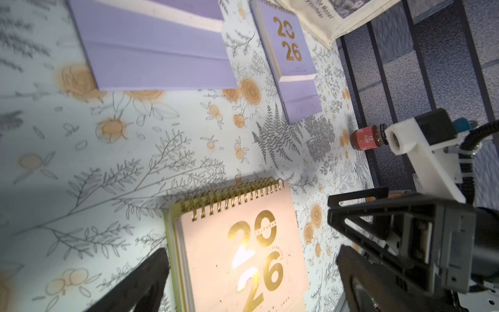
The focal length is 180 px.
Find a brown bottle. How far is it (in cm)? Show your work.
Pixel: (368, 138)
Edges: (367, 127), (371, 148)
Apparent size = √((371 − 367)² + (148 − 127)²) = 21 px
Actual size ≈ 5.9 cm
Depth = focal length × actual size / apparent size = 180 × 5.9 / 21 = 50.6 cm
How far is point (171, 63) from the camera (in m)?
0.189
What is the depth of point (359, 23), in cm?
46.8
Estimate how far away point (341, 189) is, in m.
0.426
